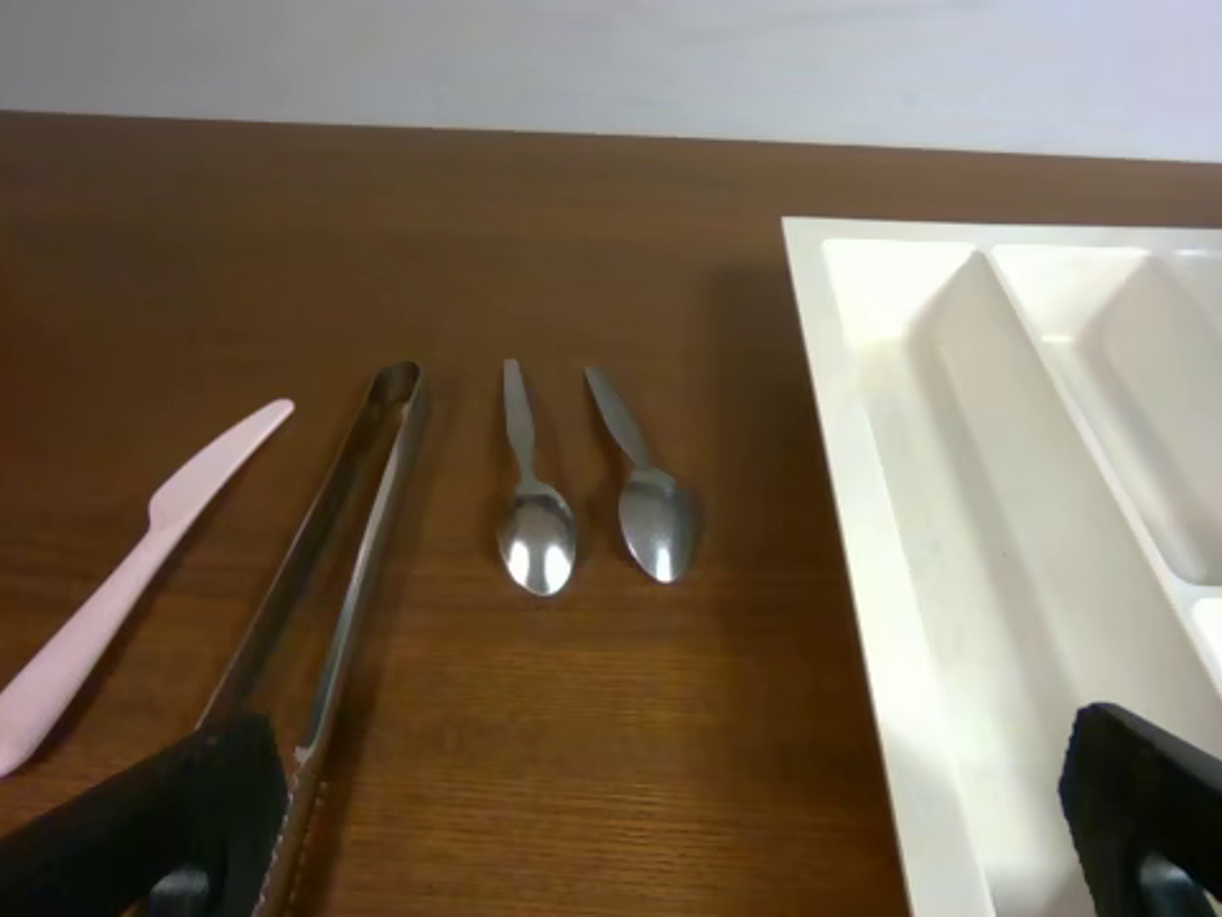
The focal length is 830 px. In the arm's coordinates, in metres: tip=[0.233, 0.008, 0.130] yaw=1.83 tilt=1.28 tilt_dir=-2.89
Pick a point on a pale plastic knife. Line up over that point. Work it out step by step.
Pale plastic knife: at (1, 739)
Spot straight below the gripper: below the image
Error right in the image ≈ -0.191 m
Error up in the image ≈ 0.070 m
Image right, in the arm's axes = (cos(yaw), sin(yaw)) = (cos(1.83), sin(1.83)) = (-0.256, 0.967)
Image up, in the arm's axes = (-sin(yaw), cos(yaw)) = (-0.967, -0.256)
Move = error right × image right + error up × image up = -0.191 × (-0.256, 0.967) + 0.070 × (-0.967, -0.256) = (-0.019, -0.203) m
New position = tip + move = (0.233, 0.008) + (-0.019, -0.203) = (0.214, -0.195) m
Length of the move = √((-0.019)² + (-0.203)²) = 0.204 m
Lined up before moving (within 0.02 m)? 0.204 ≥ 0.02, so no
